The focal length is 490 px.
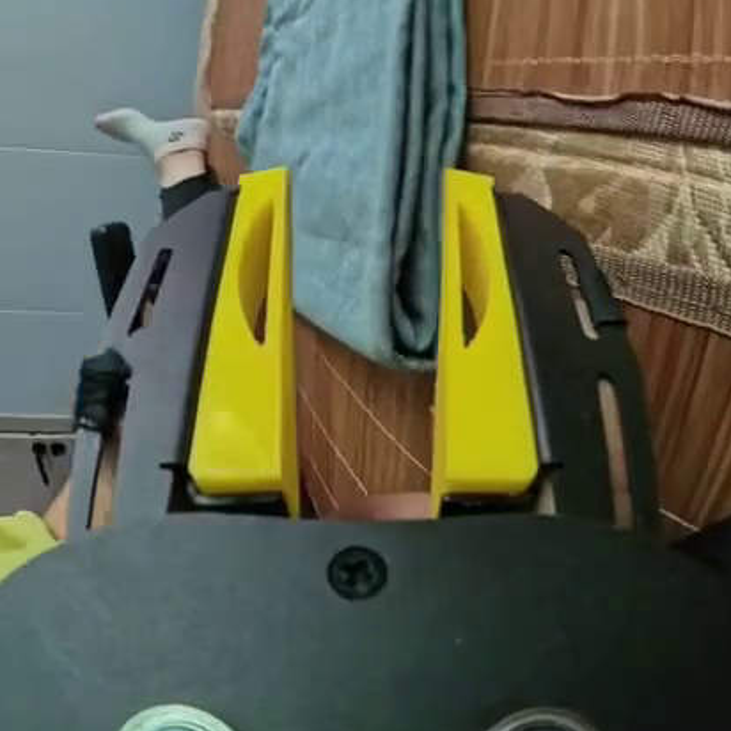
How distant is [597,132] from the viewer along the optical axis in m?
0.132

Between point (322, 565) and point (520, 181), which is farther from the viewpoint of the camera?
point (520, 181)

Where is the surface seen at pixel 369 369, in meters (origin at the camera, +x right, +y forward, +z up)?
(0.002, 0.280, -0.003)

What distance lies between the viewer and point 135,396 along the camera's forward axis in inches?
2.90

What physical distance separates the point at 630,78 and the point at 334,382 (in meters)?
0.256

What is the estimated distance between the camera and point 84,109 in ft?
3.653

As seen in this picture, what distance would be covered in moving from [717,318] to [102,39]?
4.952 feet

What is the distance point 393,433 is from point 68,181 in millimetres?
1367

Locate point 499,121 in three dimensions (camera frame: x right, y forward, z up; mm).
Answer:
(53, 169, 91)

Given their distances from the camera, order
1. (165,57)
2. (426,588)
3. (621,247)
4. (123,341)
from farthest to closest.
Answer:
(165,57)
(621,247)
(123,341)
(426,588)

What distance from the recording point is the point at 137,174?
1.263m

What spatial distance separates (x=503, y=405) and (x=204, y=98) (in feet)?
2.692

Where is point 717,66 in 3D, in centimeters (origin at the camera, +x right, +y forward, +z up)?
(9.4, 9.1, 6.9)

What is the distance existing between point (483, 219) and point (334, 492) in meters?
0.302

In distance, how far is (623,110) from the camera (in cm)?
12.1

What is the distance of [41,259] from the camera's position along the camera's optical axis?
4.148 feet

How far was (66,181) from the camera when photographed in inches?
46.84

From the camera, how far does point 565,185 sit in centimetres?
14.6

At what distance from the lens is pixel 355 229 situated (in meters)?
0.237

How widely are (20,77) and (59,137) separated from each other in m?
0.211

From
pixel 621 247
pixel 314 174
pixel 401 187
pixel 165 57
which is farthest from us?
pixel 165 57

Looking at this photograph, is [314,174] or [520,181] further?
[314,174]
